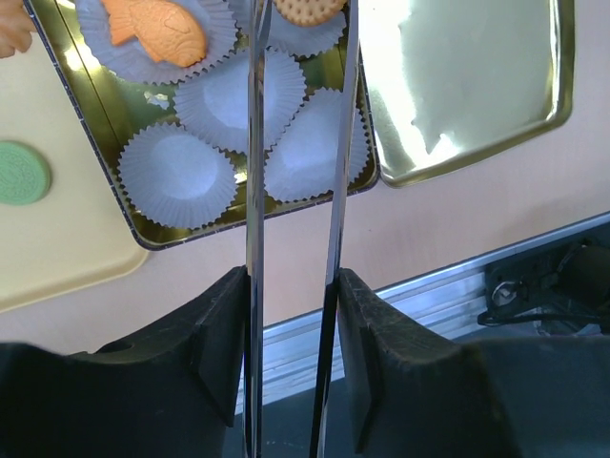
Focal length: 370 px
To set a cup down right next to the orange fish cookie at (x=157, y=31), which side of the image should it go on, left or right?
Left
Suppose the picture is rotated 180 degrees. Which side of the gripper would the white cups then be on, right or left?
Right
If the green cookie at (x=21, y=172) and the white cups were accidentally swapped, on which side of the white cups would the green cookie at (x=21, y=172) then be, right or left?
Right
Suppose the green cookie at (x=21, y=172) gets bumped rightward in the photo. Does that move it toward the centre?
Yes
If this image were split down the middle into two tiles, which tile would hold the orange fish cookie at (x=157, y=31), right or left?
Left
